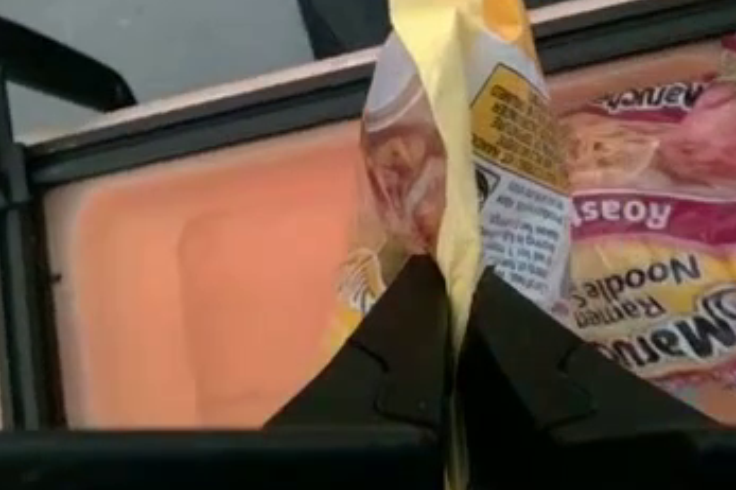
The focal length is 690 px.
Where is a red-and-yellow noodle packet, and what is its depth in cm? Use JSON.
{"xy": [720, 298], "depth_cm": 19.5}
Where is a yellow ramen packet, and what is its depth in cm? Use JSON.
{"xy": [465, 202], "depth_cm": 9.1}
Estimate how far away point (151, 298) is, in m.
0.322
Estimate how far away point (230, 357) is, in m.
0.316
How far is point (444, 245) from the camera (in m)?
0.091
